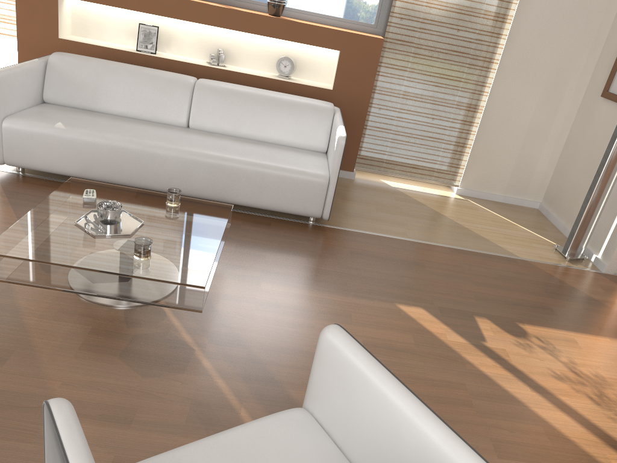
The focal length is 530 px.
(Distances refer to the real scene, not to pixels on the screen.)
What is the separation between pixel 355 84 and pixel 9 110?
8.38 feet

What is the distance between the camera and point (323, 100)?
177 inches

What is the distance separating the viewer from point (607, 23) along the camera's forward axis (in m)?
4.32

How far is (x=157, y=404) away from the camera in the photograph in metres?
1.98

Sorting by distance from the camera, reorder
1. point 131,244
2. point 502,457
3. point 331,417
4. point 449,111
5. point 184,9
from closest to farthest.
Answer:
point 331,417 < point 502,457 < point 131,244 < point 184,9 < point 449,111

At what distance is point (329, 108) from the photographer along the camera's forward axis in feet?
13.1

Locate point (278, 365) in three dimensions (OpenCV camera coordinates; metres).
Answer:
(-0.13, 0.58, 2.30)

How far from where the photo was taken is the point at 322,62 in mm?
4603

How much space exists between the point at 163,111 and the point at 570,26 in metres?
3.31

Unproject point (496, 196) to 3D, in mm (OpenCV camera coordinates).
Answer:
(1735, -320, 4940)

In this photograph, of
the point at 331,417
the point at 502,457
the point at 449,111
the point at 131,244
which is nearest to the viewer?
the point at 331,417

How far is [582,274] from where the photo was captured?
3791 millimetres

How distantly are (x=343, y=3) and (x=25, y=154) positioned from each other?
109 inches

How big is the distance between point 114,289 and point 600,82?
13.5 ft

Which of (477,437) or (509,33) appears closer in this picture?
(477,437)

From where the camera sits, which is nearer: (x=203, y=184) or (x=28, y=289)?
(x=28, y=289)

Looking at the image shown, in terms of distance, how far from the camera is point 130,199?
282cm

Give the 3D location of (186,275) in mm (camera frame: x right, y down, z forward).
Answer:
(-514, 184, 2251)

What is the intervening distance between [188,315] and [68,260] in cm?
59

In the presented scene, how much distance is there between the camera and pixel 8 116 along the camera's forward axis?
135 inches

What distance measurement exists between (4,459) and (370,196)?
10.8 feet

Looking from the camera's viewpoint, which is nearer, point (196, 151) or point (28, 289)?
point (28, 289)

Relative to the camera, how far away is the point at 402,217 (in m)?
4.15
